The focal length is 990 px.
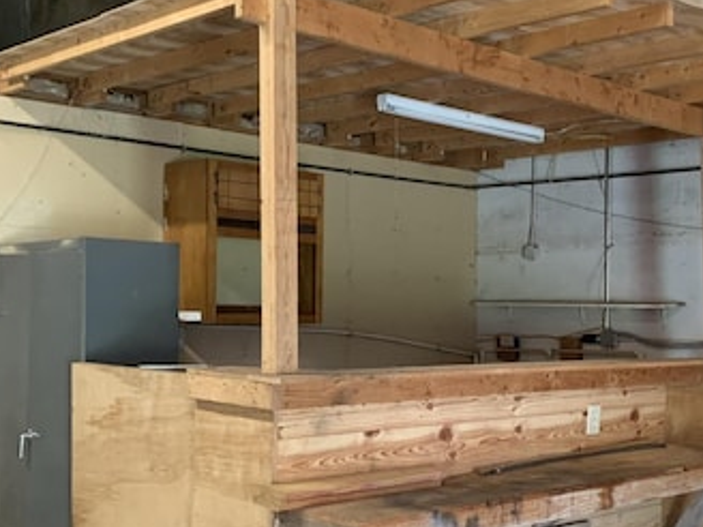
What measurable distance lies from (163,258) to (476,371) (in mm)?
1540

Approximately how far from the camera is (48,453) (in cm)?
421

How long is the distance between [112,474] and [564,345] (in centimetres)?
318

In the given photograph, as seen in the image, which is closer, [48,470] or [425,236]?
[48,470]

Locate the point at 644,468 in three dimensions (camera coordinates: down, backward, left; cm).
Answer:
(76, -354, -108)

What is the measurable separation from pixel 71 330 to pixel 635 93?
265 centimetres

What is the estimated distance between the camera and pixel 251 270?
18.1ft

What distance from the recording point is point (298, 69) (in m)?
4.47

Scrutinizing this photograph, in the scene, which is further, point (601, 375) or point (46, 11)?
point (46, 11)

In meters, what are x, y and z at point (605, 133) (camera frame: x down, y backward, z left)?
(-0.74, -5.62, -1.45)

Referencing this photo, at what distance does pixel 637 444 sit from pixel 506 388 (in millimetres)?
967

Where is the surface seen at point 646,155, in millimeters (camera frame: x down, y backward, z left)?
(-648, -5807, -1754)

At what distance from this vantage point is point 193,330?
5596mm

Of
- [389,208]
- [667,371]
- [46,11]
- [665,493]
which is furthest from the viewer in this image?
[46,11]

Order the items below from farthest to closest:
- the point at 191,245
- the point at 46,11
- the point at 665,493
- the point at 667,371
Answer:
1. the point at 46,11
2. the point at 191,245
3. the point at 667,371
4. the point at 665,493

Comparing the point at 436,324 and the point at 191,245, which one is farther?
the point at 436,324

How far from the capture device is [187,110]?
5.31 m

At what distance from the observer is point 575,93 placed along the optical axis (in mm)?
4201

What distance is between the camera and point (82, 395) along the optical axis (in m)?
3.97

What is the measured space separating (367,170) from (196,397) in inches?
129

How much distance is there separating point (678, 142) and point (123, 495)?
3681 millimetres

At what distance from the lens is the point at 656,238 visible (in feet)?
18.6

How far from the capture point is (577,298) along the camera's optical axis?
6117 mm
